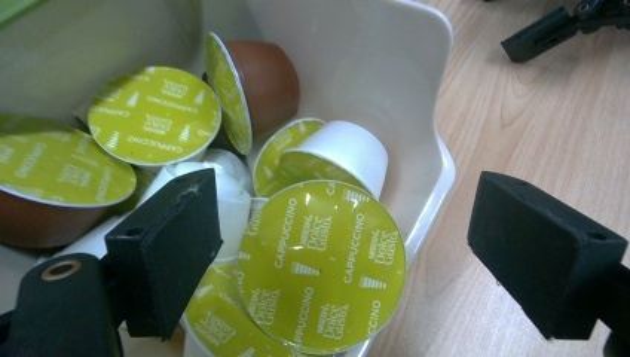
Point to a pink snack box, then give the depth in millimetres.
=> pink snack box not visible
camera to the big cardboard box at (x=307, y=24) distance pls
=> not in this picture
Quick one: depth of the spot at pixel (x=177, y=189)?
=> ~83 mm
white box visible?
=> yep
At which pixel can you see a green-lidded coffee pod, and how far away, in millimetres?
=> (x=320, y=264), 100 mm
What's the depth to the spot at pixel (x=144, y=36)?
=> ~148 mm
